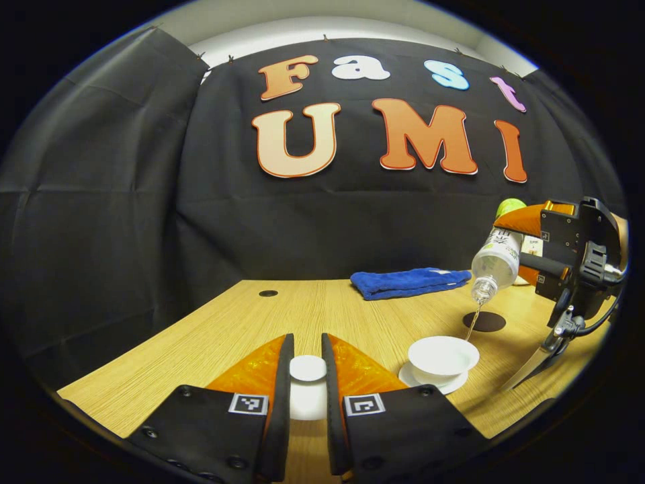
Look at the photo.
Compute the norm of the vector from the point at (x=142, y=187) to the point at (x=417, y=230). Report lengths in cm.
94.1
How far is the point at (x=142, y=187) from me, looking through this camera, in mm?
497
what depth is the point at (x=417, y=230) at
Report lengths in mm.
688
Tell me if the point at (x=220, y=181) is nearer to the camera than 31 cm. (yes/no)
no
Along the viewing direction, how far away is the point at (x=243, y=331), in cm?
37.0
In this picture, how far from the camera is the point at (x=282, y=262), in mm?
759
